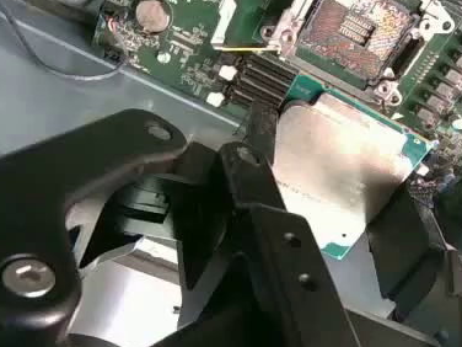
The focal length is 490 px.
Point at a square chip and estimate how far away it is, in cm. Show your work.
Location: (354, 30)
Opposite edges: (314, 9), (393, 51)
Size in pixels = sqrt((393 - 314)^2 + (51 - 9)^2) = 89 px
Real size: about 5.6 cm
Depth = focal length * real size / size in pixels = 490 * 5.6 / 89 = 30.8 cm
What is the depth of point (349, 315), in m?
0.088
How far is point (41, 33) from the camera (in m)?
0.296
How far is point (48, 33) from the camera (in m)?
0.301
